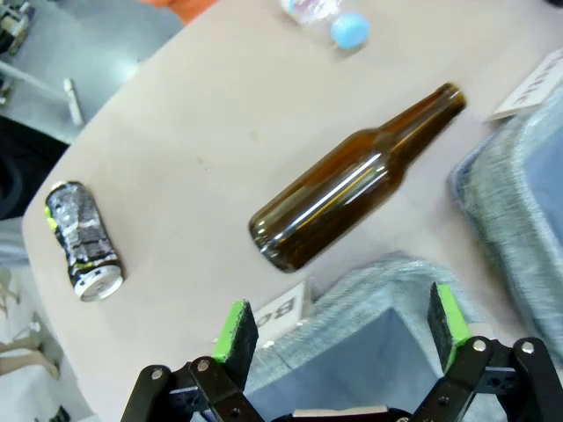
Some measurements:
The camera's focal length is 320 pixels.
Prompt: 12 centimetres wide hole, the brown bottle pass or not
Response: yes

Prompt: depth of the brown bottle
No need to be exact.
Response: around 21 centimetres

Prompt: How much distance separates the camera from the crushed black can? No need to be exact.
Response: around 28 centimetres

